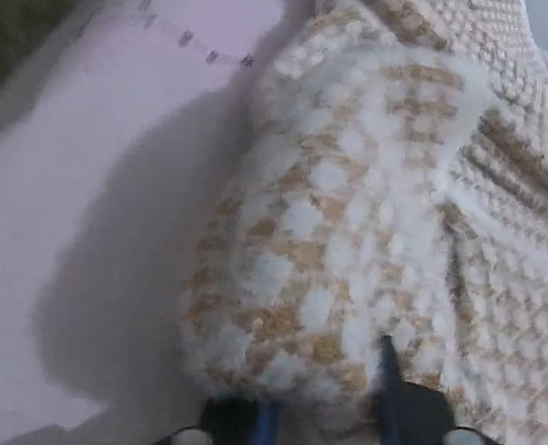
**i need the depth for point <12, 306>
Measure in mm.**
104 millimetres

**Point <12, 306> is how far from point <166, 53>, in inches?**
4.3 inches

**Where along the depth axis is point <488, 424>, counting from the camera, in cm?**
13.4 centimetres

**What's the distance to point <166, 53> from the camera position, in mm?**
169 millimetres

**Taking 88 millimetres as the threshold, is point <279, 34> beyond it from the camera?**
Yes

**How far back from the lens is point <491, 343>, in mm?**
153 millimetres

